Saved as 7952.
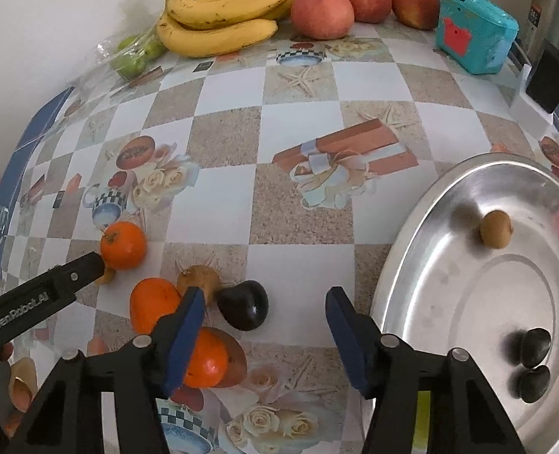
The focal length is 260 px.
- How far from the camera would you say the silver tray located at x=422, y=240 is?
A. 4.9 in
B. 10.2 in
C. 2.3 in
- A. 4.9 in
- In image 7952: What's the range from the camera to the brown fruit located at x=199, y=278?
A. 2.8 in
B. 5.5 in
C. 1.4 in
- B. 5.5 in
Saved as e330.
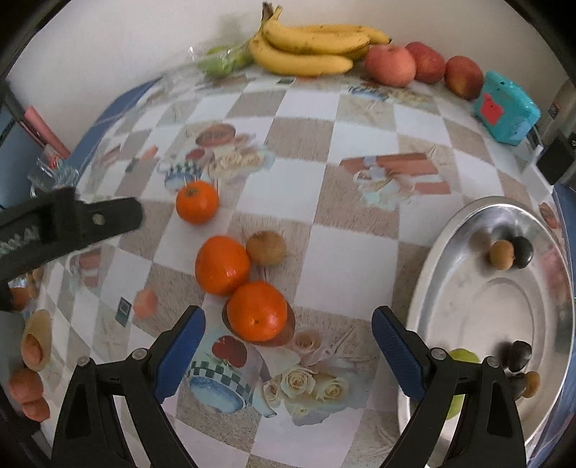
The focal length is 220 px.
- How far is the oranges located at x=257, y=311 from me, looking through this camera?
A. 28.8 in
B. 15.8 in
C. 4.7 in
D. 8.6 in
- C. 4.7 in
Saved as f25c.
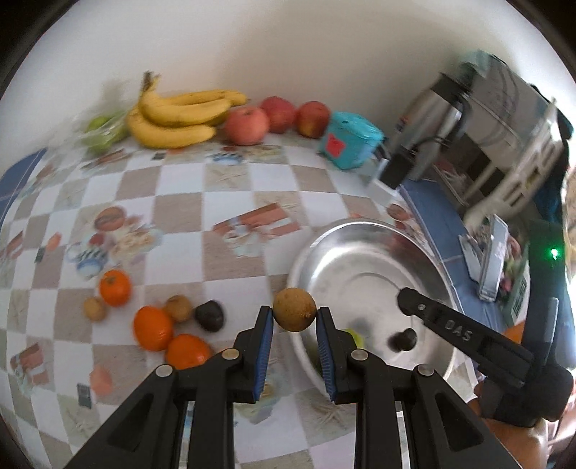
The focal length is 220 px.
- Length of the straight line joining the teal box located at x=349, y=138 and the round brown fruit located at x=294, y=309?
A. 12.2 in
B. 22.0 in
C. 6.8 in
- A. 12.2 in
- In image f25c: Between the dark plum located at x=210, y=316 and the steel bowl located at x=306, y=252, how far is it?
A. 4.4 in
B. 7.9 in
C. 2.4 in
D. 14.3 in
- A. 4.4 in
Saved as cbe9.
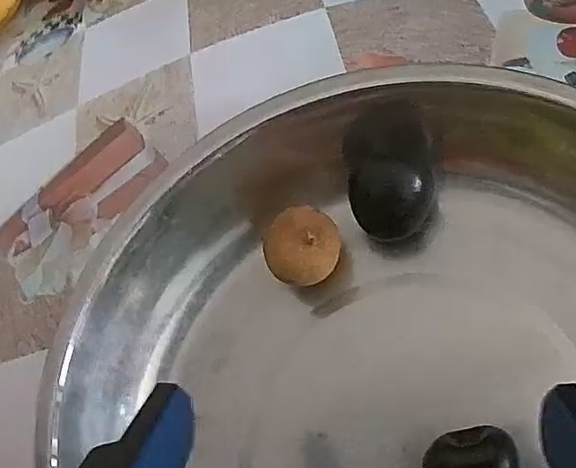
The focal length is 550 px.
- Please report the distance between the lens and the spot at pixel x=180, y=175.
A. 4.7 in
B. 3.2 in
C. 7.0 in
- C. 7.0 in
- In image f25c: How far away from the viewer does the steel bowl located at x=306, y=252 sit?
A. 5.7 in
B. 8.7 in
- B. 8.7 in
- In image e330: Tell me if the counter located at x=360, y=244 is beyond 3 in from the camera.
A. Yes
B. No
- A. Yes
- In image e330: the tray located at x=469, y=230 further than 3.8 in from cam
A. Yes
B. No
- A. Yes
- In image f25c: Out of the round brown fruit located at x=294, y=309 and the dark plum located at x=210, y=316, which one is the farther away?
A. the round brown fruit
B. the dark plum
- B. the dark plum
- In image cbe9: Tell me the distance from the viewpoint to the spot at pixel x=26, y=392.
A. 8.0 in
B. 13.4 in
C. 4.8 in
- A. 8.0 in
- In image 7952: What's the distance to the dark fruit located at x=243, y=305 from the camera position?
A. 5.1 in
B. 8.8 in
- A. 5.1 in
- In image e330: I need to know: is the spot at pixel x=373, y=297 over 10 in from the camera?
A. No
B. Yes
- A. No
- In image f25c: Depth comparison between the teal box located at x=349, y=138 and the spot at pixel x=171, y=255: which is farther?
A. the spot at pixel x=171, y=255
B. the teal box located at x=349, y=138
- B. the teal box located at x=349, y=138
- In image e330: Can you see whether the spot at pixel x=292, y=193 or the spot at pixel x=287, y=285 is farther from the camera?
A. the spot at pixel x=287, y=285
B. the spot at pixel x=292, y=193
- B. the spot at pixel x=292, y=193
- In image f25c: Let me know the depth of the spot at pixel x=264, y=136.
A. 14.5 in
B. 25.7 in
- A. 14.5 in
